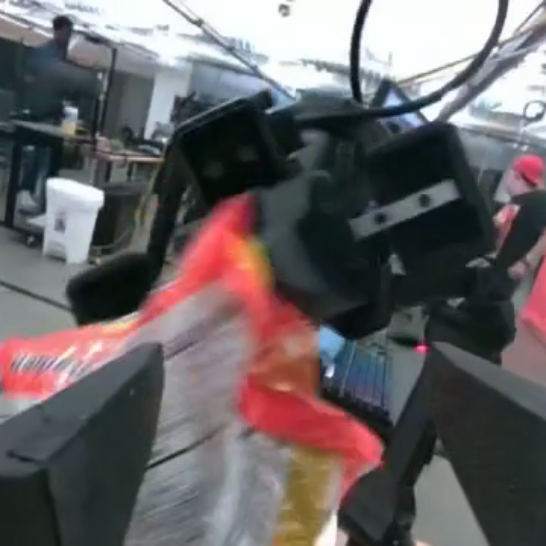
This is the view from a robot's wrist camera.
Would you say the packet at (216, 378) is left or right of the gripper?

left

Along the direction of approach, how far does the packet at (216, 378) lie ahead of the tips?

approx. 0.015 m

I'd like to know the vertical offset, gripper frame, from my fingers' line to the packet at (216, 378).

down 0.013 m

